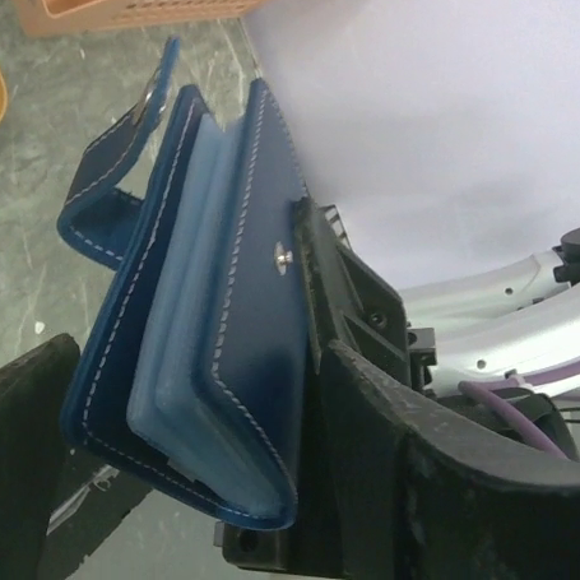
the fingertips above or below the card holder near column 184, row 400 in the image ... above
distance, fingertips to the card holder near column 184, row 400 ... 2 inches
